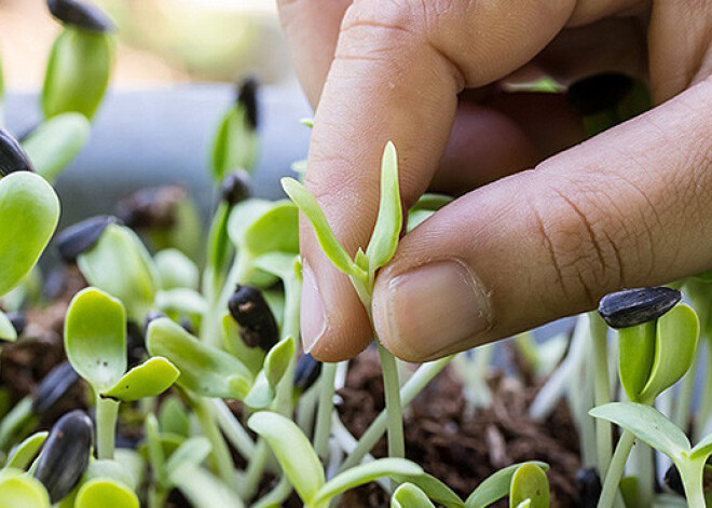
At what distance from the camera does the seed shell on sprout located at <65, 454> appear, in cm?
Close to 18 cm.
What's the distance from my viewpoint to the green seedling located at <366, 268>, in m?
About 0.18 m.
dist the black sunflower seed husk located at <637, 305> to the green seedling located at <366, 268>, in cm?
approx 4 cm
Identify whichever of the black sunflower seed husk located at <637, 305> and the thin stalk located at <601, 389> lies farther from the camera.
The thin stalk, I'd say.
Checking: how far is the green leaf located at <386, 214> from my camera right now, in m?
Close to 0.16 m.
